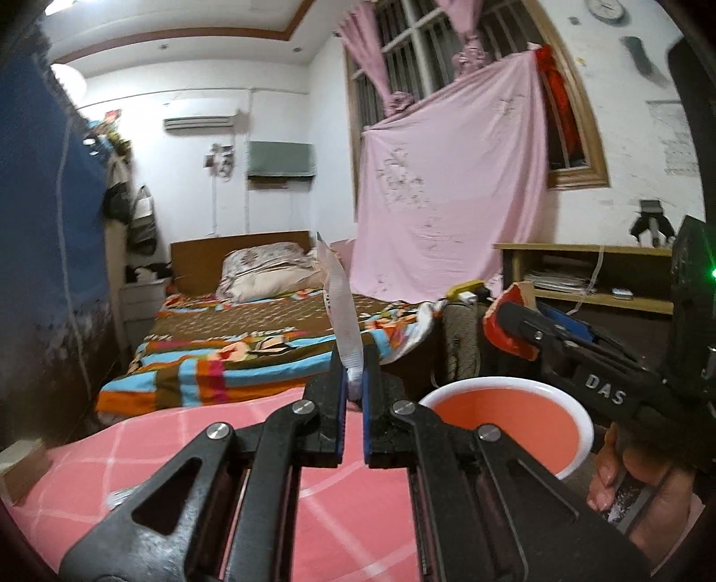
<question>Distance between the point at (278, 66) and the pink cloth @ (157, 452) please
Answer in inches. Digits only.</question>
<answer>145.3</answer>
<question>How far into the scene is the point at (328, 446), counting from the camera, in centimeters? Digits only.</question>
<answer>6.8</answer>
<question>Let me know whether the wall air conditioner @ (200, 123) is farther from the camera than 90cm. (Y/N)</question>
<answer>Y.</answer>
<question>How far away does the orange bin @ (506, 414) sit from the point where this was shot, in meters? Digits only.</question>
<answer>0.401</answer>
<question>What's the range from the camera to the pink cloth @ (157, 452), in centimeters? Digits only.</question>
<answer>21.2</answer>
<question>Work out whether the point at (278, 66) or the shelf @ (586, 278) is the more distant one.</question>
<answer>point at (278, 66)</answer>
